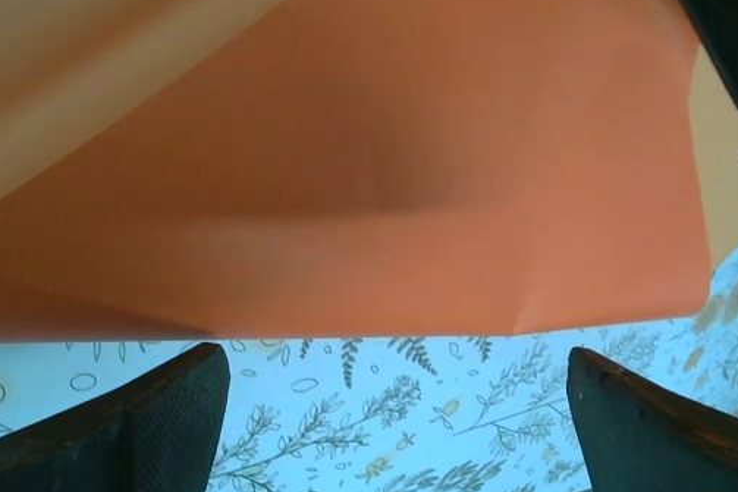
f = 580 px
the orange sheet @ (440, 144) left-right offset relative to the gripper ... Right by 1.3 centimetres.
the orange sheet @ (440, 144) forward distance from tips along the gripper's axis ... 6.0 centimetres.
